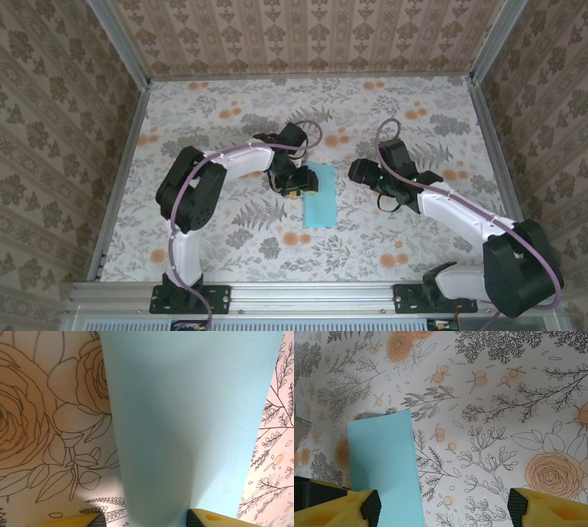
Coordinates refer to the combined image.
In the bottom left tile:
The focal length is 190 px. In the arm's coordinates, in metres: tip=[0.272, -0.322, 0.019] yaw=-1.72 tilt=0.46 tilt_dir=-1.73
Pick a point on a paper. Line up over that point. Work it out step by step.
Paper: at (192, 428)
Spot straight below the gripper: (140, 511)
Error right in the image ≈ 0.026 m
Error up in the image ≈ 0.041 m
Image right, in the arm's axes = (cos(yaw), sin(yaw)) = (cos(-1.72), sin(-1.72)) = (-0.149, -0.989)
Image up, in the arm's axes = (-sin(yaw), cos(yaw)) = (0.989, -0.149)
Move = error right × image right + error up × image up = 0.026 × (-0.149, -0.989) + 0.041 × (0.989, -0.149) = (0.037, -0.032) m
Target = tip + move = (0.272, -0.322) + (0.037, -0.032) = (0.309, -0.354) m
Distance to move = √(0.037² + (-0.032)²) = 0.049 m
Lined up before the move (within 0.02 m)? 0.049 ≥ 0.02, so no
